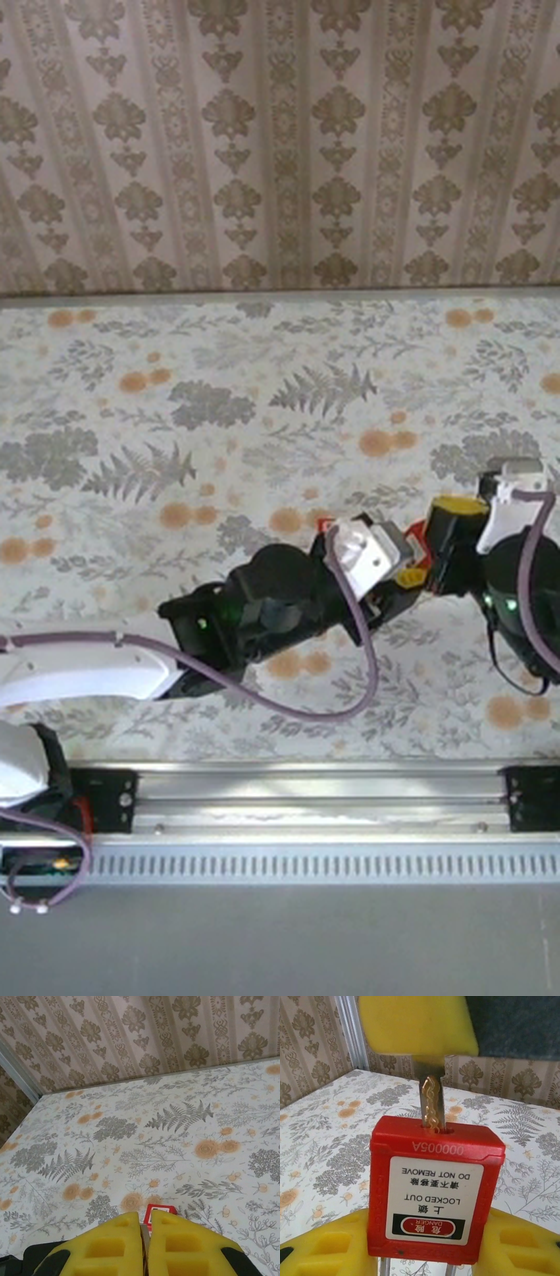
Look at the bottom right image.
I'd like to know the width of the red padlock near column 434, row 1188.
Around 3.7 centimetres
What's the as-the-crow-flies distance from the key near column 432, row 1104 to the red padlock near column 434, row 1188?
Around 2.5 centimetres
